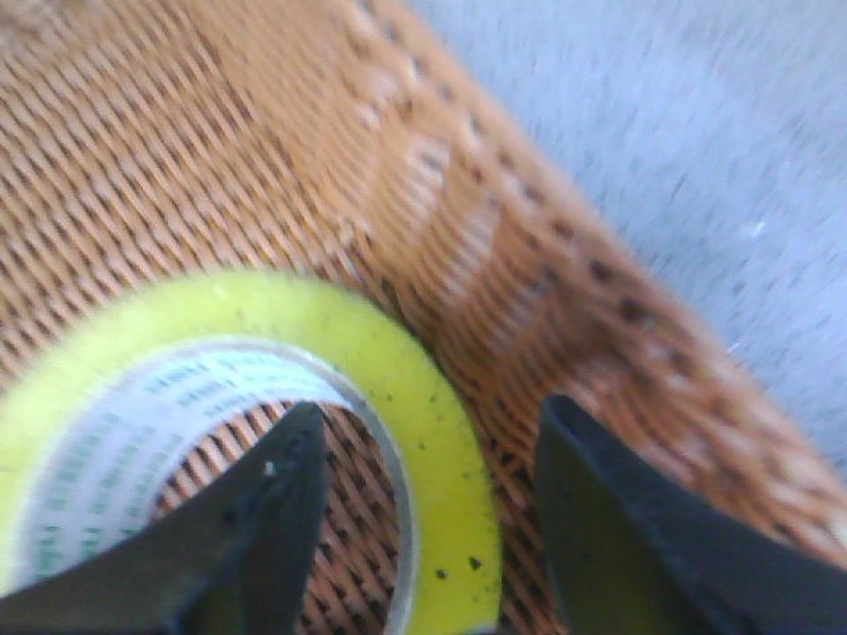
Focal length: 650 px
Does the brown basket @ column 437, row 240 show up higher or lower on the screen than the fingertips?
Higher.

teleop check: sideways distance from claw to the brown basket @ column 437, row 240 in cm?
Right 0.5 centimeters.

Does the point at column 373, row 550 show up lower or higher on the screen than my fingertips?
Lower.

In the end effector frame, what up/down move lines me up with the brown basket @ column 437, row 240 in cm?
Up 2.5 centimeters.

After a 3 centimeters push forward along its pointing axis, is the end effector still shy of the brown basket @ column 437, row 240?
Yes.

